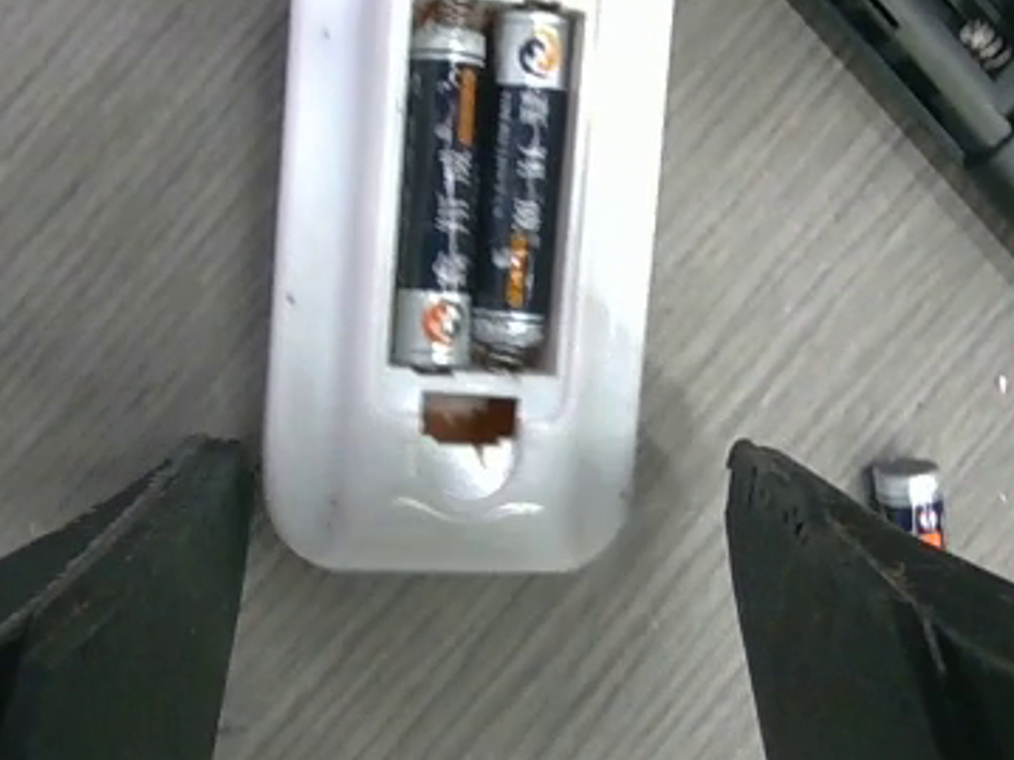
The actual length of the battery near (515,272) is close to 4 centimeters.
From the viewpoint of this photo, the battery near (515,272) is 14 centimeters away.
